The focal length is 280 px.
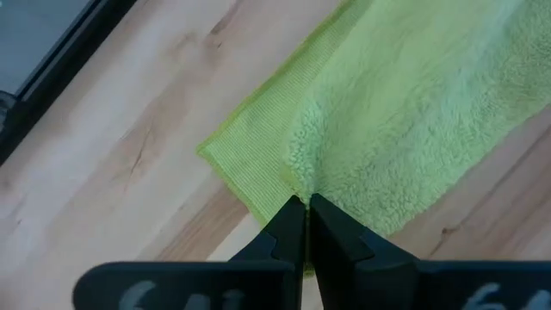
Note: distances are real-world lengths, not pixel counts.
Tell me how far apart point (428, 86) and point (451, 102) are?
0.016 meters

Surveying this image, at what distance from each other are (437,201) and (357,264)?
5.23 inches

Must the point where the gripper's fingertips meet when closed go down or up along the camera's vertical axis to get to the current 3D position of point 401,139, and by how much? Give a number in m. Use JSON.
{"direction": "up", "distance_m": 0.029}

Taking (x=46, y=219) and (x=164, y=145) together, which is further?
(x=46, y=219)

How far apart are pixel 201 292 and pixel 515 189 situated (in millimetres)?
186

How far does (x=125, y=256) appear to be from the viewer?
8.54 inches

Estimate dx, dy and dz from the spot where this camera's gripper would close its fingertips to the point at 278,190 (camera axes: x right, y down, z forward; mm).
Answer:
(-10, 3, 79)

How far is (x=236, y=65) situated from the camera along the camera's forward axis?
0.222 m

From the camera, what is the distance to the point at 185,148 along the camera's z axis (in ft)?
0.722

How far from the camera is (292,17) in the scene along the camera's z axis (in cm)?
21.6

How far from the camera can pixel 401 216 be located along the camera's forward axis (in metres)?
0.158

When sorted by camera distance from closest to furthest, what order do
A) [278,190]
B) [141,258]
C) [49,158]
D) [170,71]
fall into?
[278,190] → [141,258] → [170,71] → [49,158]

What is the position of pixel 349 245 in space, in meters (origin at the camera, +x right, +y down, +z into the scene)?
(0.017, 0.021, 0.065)

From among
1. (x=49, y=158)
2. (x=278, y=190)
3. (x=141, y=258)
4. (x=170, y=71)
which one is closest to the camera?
(x=278, y=190)

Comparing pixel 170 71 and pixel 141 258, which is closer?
pixel 141 258

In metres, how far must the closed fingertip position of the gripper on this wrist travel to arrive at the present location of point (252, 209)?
0.090

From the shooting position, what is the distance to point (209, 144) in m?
0.213

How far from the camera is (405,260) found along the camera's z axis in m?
0.058

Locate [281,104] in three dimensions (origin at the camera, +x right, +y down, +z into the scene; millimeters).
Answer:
(2, -38, 200)

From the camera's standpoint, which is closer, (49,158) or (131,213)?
(131,213)

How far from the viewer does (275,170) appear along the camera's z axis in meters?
0.192

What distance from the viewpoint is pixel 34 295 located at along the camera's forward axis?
0.769 ft

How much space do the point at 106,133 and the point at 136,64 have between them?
68 mm

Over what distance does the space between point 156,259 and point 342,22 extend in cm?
22.2

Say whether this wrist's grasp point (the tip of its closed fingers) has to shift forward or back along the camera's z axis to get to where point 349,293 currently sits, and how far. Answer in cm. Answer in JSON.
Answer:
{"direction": "back", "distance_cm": 4.9}

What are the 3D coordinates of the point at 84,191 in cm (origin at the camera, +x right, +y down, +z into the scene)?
(-16.9, 2.9, 24.1)

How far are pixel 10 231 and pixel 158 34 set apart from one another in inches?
8.96
